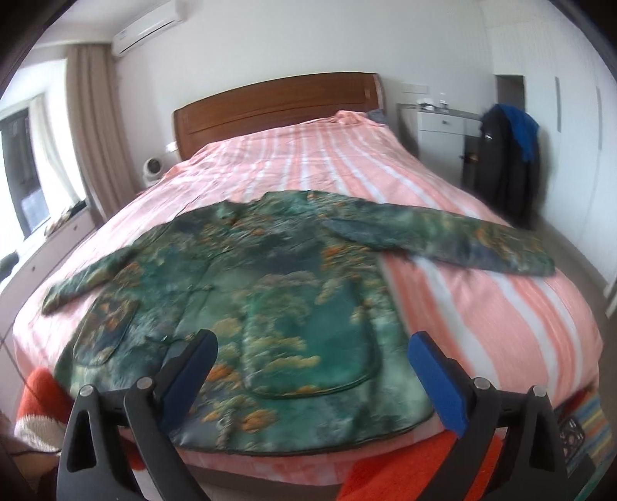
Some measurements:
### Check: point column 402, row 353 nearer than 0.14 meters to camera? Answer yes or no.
no

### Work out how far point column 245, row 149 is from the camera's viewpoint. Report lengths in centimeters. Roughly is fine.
It's 142 centimeters away.

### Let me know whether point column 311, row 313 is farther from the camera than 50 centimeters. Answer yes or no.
no

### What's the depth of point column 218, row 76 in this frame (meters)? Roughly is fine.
About 1.44 meters.

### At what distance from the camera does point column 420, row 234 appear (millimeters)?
Depth: 362 millimeters.

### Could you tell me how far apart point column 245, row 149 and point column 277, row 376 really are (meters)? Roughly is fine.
Around 1.56 meters, point to point.

